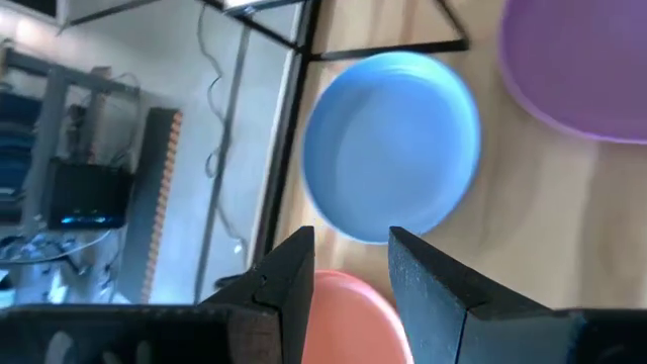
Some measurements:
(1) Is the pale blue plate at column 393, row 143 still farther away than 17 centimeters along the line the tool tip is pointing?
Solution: Yes
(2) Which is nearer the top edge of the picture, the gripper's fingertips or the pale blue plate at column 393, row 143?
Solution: The pale blue plate at column 393, row 143
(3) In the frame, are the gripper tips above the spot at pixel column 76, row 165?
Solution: No
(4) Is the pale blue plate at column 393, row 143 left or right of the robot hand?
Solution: Right
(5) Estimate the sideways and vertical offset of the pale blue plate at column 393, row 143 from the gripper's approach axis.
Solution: 6.3 centimeters right and 2.3 centimeters down
